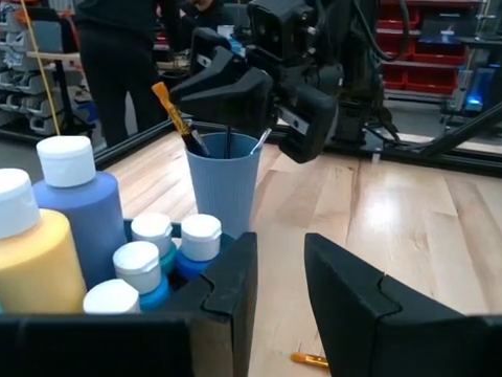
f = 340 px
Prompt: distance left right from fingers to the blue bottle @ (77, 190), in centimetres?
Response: Left 11.0 centimetres

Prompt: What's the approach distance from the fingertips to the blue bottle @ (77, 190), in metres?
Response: 0.085 metres

